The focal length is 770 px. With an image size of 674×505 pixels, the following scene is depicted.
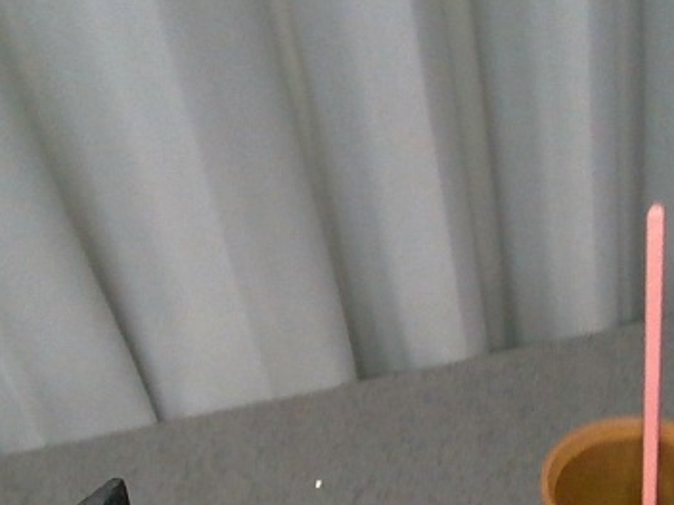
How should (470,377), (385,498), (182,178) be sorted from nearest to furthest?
(385,498) < (182,178) < (470,377)

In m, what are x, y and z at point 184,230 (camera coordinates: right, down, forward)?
(-0.110, -0.015, 0.560)

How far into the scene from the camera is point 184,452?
0.584 metres

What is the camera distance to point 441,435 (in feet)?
1.788

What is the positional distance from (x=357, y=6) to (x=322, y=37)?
0.036 m

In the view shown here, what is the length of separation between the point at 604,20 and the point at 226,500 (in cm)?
42.2

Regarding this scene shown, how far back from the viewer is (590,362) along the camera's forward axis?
0.587m

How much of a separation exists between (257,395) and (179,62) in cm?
27.2

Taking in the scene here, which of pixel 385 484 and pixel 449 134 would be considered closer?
pixel 385 484

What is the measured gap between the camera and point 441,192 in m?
0.561

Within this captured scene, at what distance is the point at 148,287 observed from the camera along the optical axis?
0.598 metres

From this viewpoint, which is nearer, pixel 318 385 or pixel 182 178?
pixel 182 178

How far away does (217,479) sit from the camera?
550mm

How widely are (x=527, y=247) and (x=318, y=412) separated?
0.711ft

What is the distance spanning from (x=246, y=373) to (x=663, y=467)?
359mm

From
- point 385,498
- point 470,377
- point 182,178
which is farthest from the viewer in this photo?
point 470,377

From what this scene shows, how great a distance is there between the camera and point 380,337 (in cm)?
64.4

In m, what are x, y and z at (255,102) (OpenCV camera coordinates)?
(-0.054, -0.100, 0.524)

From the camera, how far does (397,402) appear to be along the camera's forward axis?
0.589 meters

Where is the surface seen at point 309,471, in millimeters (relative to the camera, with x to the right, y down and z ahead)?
(-20, 158, 539)

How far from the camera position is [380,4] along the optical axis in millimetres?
504

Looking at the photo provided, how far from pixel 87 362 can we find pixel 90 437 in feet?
0.240

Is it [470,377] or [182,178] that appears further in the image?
[470,377]
